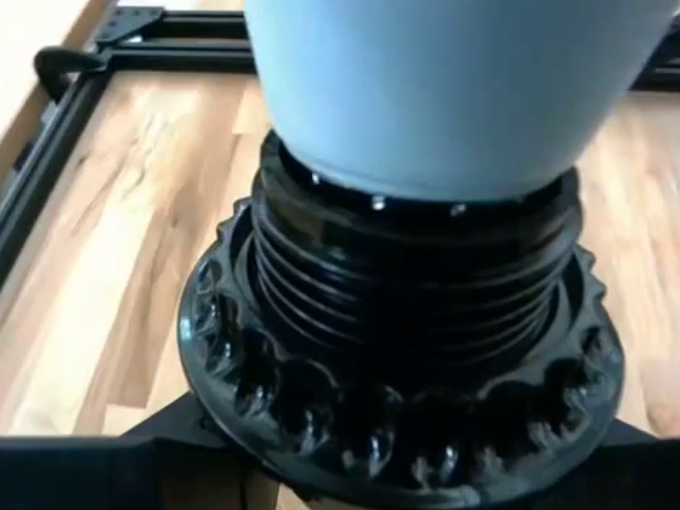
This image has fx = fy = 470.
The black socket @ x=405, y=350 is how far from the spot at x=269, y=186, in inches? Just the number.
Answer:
1.2
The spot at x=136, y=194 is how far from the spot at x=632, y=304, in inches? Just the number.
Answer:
15.9
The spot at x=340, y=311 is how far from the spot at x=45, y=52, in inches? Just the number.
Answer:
20.6
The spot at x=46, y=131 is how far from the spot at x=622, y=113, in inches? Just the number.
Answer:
20.9
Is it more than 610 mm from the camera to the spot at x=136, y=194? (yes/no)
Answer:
No
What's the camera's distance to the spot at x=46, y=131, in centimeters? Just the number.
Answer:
42.2
